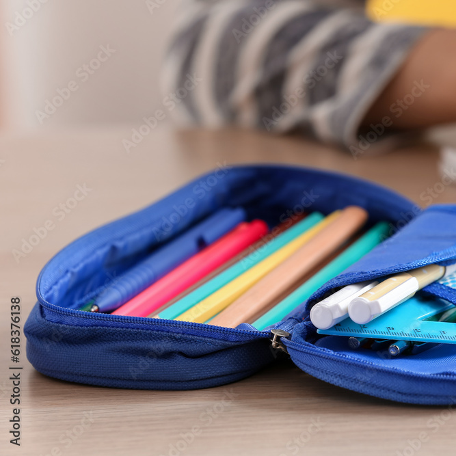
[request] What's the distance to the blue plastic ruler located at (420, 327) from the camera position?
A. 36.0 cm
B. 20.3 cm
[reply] A
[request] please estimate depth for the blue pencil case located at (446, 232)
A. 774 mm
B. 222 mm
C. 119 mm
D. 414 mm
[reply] D
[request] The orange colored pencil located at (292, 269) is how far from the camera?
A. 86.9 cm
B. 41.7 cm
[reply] B
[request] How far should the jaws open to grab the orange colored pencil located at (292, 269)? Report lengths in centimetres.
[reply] 1.0 cm.
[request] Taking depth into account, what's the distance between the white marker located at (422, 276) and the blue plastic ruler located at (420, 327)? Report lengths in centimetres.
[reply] 2.3 cm.
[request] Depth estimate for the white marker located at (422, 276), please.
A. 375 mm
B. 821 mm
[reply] A
